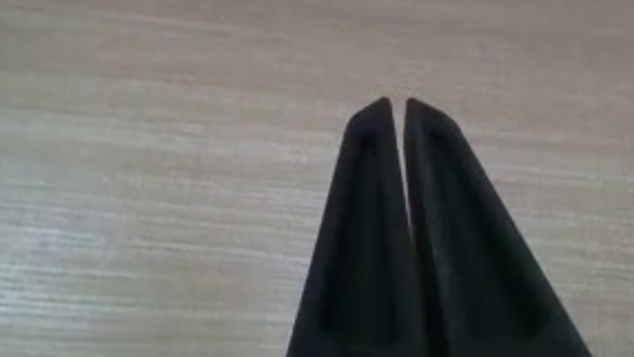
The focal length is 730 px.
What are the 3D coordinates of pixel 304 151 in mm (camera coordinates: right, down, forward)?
(-6, -13, 356)

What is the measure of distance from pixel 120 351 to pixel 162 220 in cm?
6.1

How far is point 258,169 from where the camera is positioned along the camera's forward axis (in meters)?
0.35

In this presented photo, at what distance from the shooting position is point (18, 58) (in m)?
0.38

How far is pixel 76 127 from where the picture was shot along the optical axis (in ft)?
1.18

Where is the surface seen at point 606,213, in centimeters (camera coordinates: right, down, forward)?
(14.0, 1.7, 34.7)

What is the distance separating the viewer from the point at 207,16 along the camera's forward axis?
398 mm

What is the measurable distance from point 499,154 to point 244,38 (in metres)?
0.15

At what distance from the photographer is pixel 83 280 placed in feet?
1.06

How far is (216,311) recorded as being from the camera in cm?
31.8

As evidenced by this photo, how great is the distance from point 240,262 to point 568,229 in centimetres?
15.5

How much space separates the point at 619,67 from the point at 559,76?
36 millimetres

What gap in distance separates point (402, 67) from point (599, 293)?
0.489 feet

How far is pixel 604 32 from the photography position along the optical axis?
1.308 feet

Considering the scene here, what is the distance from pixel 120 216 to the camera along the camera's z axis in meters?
0.34

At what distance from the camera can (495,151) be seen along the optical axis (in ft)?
1.18

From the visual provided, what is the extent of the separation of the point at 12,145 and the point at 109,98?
5.2cm

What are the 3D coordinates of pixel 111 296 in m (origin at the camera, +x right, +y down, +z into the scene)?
(-0.089, 0.051, 0.320)
